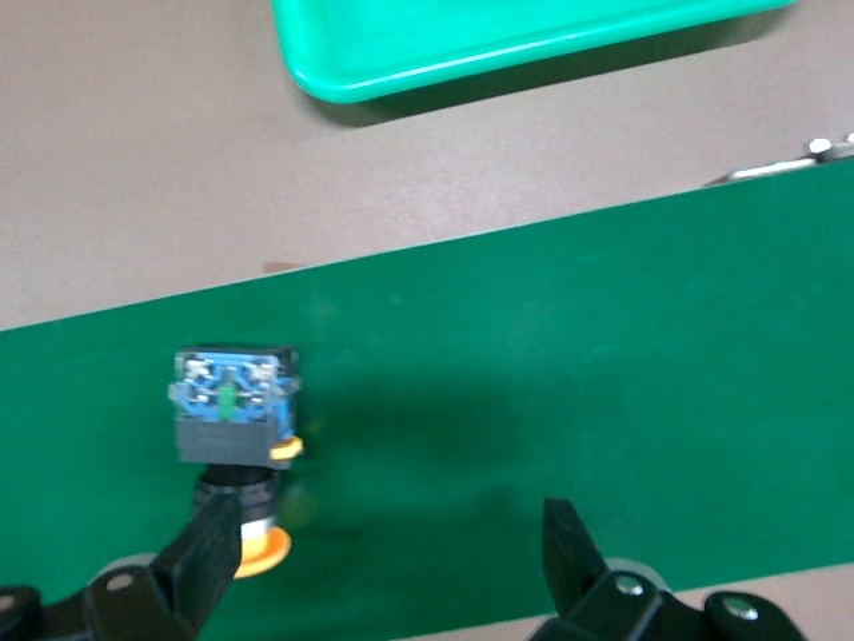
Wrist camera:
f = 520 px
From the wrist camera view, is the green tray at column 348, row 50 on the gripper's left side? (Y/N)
Y
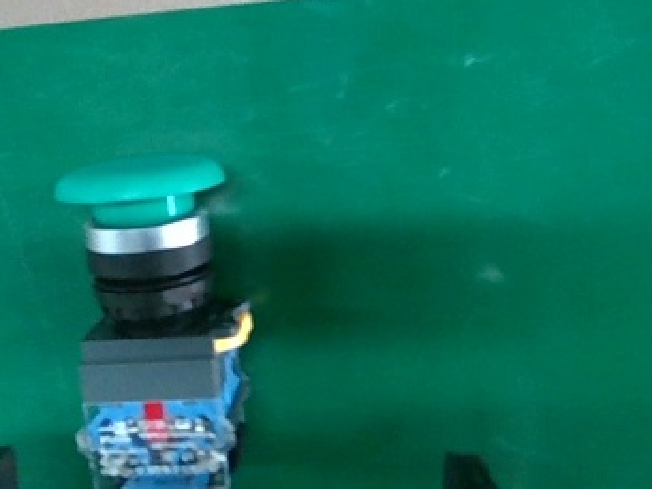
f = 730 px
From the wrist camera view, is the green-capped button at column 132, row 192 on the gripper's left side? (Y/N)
Y
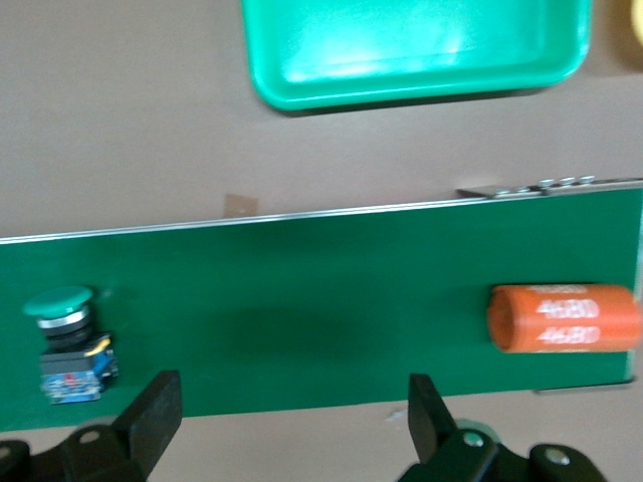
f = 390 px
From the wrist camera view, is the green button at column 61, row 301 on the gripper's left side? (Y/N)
Y
